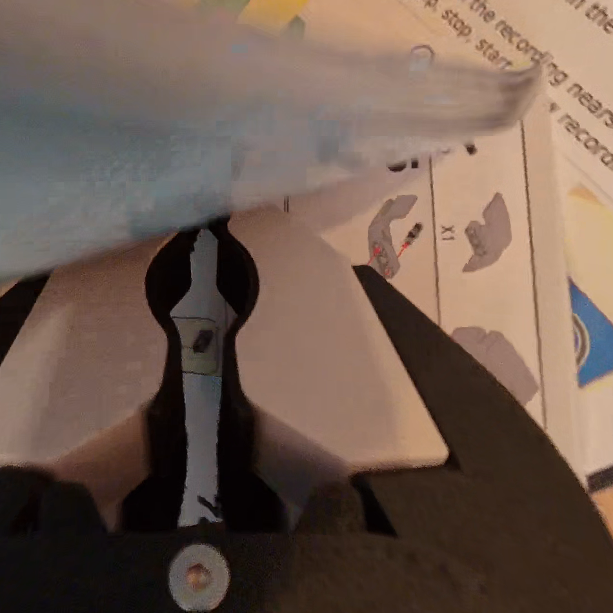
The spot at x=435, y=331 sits 3.5 in from the camera.
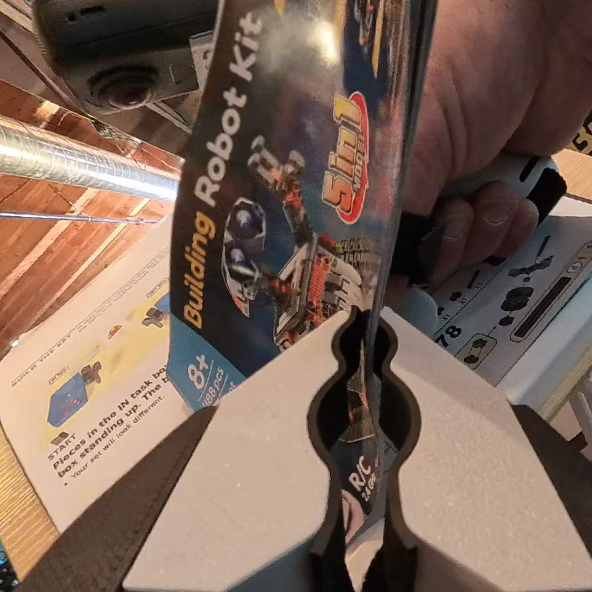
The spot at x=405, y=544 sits 2.5 in from the camera.
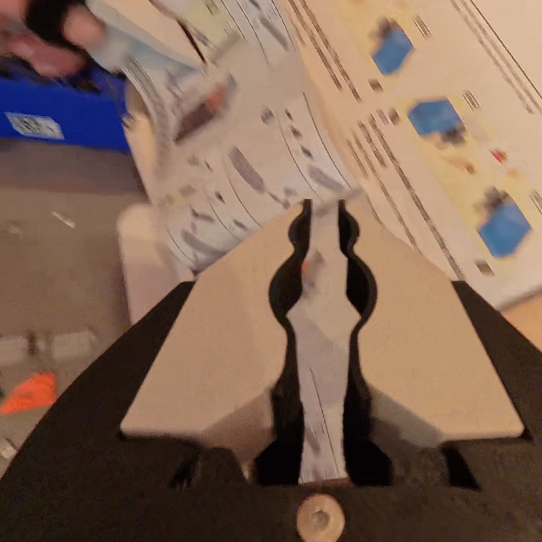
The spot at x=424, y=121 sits 8.9 in from the camera.
